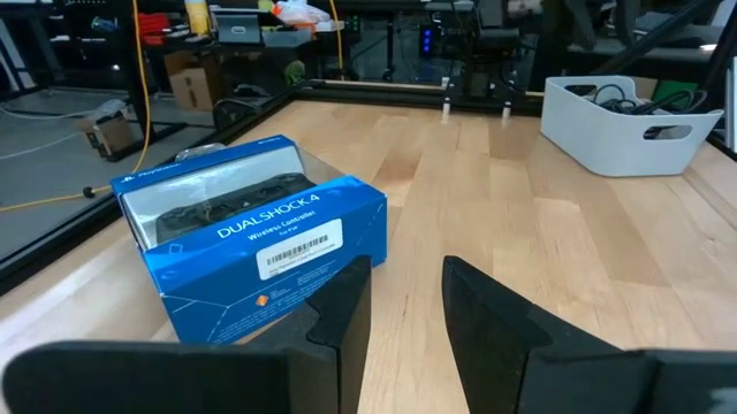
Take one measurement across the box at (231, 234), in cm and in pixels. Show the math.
Actual size ≈ 16.5 cm
Endpoints: (150, 270), (358, 180)
Size in the image = √((358 − 150)² + (270 − 180)²) = 227 px
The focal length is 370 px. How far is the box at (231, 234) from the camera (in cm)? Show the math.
Distance from the camera = focal length × actual size ÷ size in the image = 370 × 16.5 ÷ 227 = 26.9 cm
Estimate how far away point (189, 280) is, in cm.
21.9
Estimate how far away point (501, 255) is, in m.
0.340
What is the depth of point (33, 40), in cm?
377.6
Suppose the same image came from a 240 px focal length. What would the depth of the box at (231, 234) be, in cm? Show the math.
Distance from the camera = focal length × actual size ÷ size in the image = 240 × 16.5 ÷ 227 = 17.4 cm
